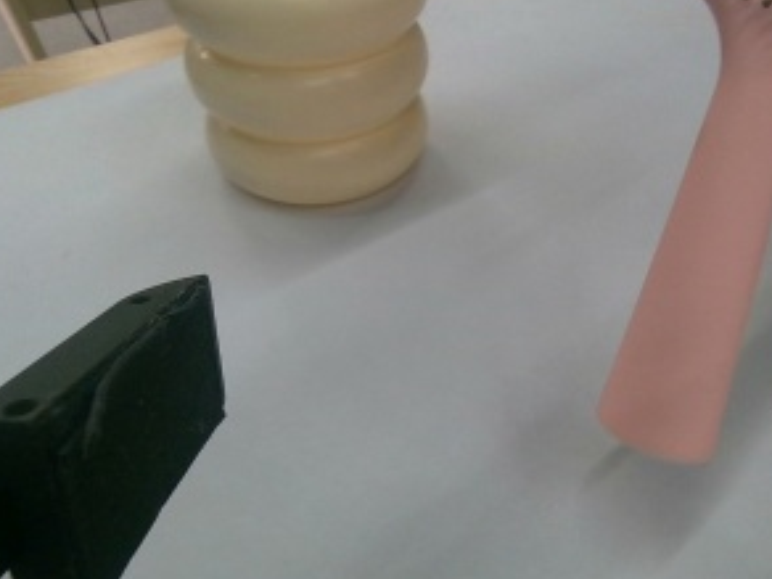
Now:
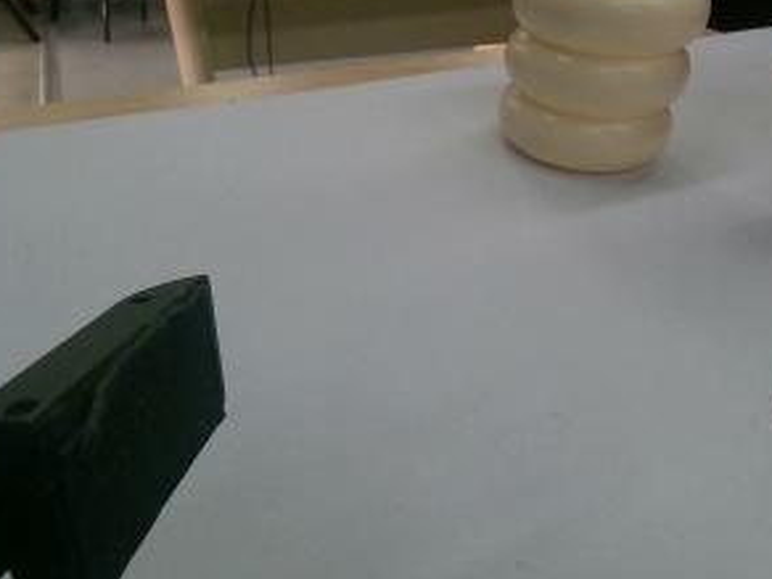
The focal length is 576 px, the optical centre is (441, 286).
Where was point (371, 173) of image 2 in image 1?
[31, 247]
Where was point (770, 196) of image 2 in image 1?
[547, 204]
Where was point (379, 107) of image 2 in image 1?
[80, 127]
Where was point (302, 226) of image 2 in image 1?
out of view
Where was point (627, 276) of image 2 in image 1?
[327, 378]
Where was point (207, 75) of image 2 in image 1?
[24, 28]
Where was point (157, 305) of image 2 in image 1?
on the gripper
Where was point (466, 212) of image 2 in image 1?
hidden
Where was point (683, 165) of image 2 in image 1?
[451, 167]
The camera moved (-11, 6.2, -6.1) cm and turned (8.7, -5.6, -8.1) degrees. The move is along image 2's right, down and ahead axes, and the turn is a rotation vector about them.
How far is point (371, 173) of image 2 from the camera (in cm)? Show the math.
Same point in image 1: (31, 247)
Lens distortion: small
Corrected for the turn = (31, 247) rotated by (-8.7, 5.6, 8.1) degrees = (115, 284)
Parallax in x = 115 - 371 = -256 px
Pixels from centre = 115 - 441 = -326 px
Depth = (focal length * move right - pixels from centre * move ahead) / parallax = (576 * (-11) - (-326) * (-6.1)) / (-256) = (-6336 - 1988.6) / (-256) = -8324.6 / (-256) = 32.5 cm
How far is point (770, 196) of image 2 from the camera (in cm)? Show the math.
Same point in image 1: (547, 204)
Lens distortion: small
Corrected for the turn = (547, 204) rotated by (-8.7, 5.6, 8.1) degrees = (610, 311)
Parallax in x = 610 - 770 = -160 px
Pixels from centre = 610 - 441 = 169 px
Depth = (focal length * move right - pixels from centre * move ahead) / parallax = (576 * (-11) - 169 * (-6.1)) / (-160) = (-6336 - (-1030.9)) / (-160) = -5305.1 / (-160) = 33.2 cm
